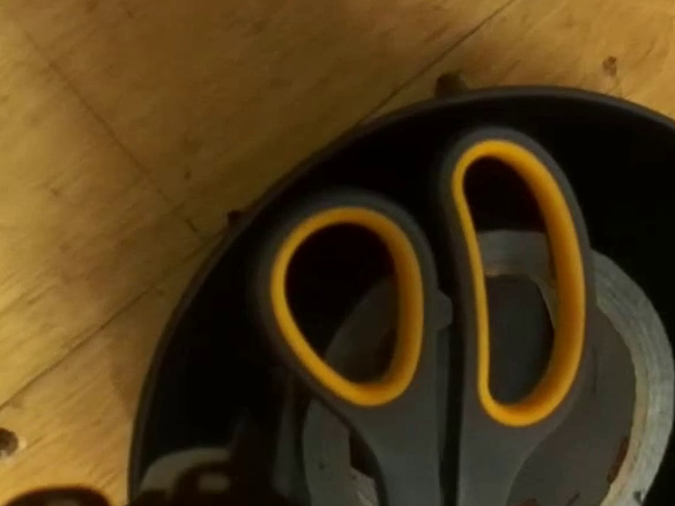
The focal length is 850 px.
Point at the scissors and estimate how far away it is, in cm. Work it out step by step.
Location: (449, 439)
Edge pixels: (345, 423), (588, 273)
Apparent size = √((588 - 345)² + (423 - 273)²) = 286 px
True size ≈ 6.4 cm
Distance = focal length · true size / apparent size = 850 · 6.4 / 286 = 19.0 cm
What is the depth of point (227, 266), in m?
0.17
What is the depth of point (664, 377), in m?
0.21
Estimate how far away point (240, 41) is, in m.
0.23
